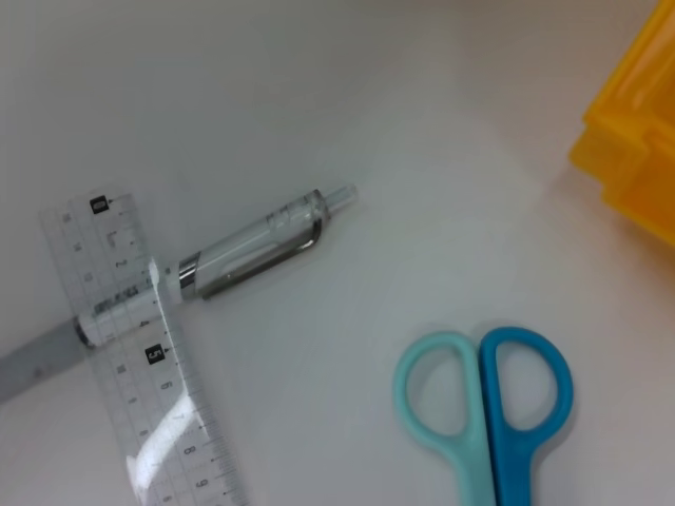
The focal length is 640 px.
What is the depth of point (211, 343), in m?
0.201
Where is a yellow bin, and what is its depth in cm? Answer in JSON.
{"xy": [624, 148], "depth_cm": 15.2}
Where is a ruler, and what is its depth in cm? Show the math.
Pixel: (176, 452)
Endpoints: (94, 375), (187, 341)
Apparent size = sqrt((187 - 94)^2 + (375 - 341)^2) = 99 px
Actual size: about 2.9 cm
Depth = focal length * actual size / apparent size = 640 * 2.9 / 99 = 18.7 cm
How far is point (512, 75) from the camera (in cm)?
22.3
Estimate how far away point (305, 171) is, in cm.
21.6
